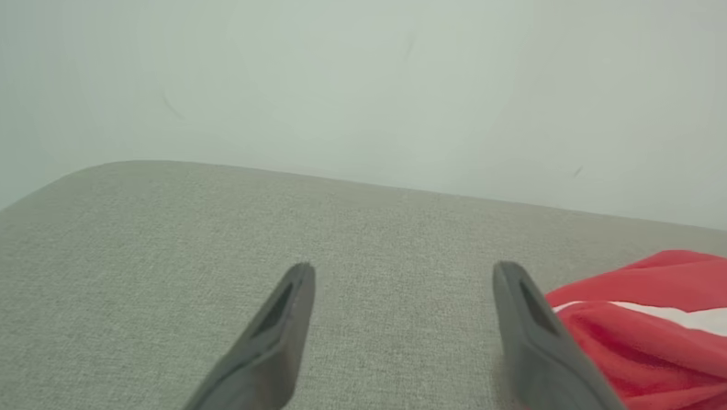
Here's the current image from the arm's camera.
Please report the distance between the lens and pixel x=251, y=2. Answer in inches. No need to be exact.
24 in
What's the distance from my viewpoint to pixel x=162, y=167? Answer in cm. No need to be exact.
50 cm
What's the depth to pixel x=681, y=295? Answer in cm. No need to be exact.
25 cm
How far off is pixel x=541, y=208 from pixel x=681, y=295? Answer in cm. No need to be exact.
22 cm
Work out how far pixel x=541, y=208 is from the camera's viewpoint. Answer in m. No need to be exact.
0.47 m
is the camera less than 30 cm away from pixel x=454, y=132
No
